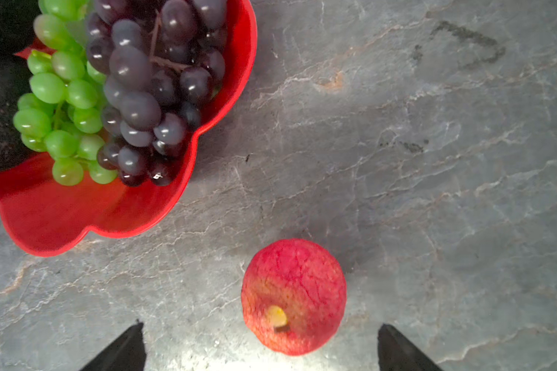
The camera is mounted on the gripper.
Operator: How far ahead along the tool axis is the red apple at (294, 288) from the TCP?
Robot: 2.4 centimetres
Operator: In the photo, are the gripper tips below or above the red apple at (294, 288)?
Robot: below
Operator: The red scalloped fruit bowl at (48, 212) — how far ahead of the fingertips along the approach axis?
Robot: 9.8 centimetres
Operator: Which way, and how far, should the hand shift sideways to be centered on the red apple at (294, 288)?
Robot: right by 1.8 centimetres
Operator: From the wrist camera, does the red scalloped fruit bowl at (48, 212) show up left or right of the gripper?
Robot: left
